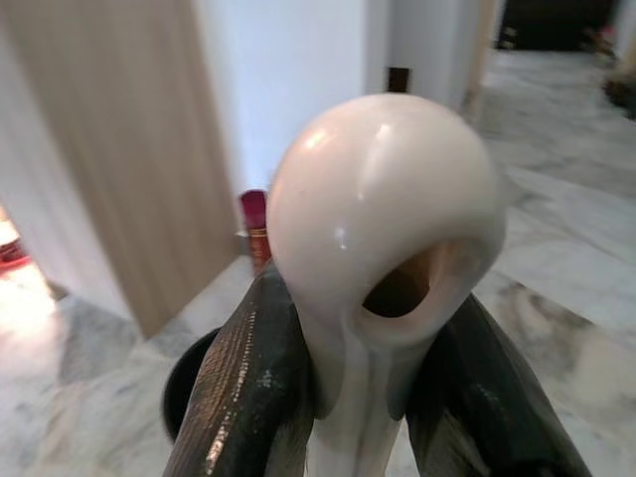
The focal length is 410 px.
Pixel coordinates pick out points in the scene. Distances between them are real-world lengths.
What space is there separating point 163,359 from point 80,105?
0.641 meters

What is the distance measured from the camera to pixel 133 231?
38.86 inches

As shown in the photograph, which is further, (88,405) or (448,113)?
(88,405)

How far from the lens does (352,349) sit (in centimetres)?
5.9

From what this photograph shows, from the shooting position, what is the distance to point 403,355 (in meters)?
0.061

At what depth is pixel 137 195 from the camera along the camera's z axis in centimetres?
97.5

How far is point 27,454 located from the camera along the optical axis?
877mm

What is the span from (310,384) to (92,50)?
983 mm

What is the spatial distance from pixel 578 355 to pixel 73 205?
1261mm

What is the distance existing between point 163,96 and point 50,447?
834mm

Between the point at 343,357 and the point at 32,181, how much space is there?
1082 mm

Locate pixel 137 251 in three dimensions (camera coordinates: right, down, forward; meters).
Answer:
(-0.464, 0.036, 1.014)

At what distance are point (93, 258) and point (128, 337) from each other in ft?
0.916

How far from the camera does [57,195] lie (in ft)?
2.923

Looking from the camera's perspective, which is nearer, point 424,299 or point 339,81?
point 424,299

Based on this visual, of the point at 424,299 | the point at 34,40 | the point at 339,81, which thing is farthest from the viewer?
the point at 339,81

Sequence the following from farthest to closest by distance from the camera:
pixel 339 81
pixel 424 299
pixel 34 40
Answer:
pixel 339 81, pixel 34 40, pixel 424 299

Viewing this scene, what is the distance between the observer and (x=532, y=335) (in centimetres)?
108.4

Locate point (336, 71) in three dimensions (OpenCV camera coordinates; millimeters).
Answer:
(33, -388, 940)

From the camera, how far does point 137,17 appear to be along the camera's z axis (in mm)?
875

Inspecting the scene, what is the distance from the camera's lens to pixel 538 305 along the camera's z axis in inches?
46.34

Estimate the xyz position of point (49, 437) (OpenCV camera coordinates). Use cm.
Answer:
(-61.1, 44.7, 90.3)

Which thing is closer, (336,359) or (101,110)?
(336,359)
